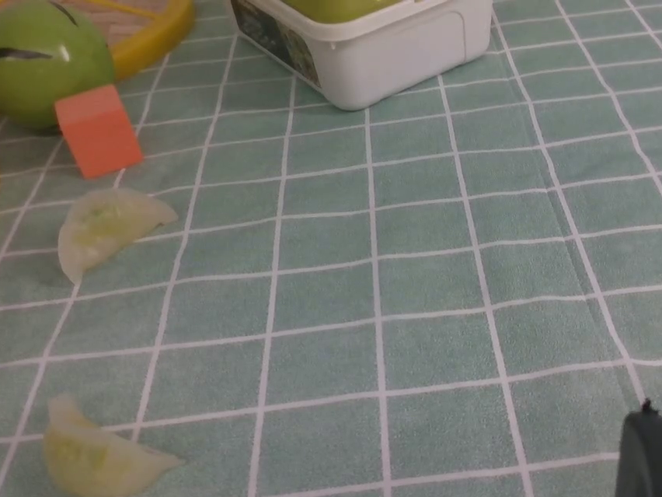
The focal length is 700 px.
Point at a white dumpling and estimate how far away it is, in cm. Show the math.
Pixel: (114, 215)
Edges: (58, 253), (148, 196)
Span in the image = sqrt((148 - 58)^2 + (253 - 196)^2) = 107 px
Physical span ≈ 5.3 cm
Depth = focal length * physical span / span in the image = 700 * 5.3 / 107 = 34.7 cm
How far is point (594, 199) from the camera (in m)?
0.351
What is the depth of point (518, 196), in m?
0.358
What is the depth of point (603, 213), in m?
0.343
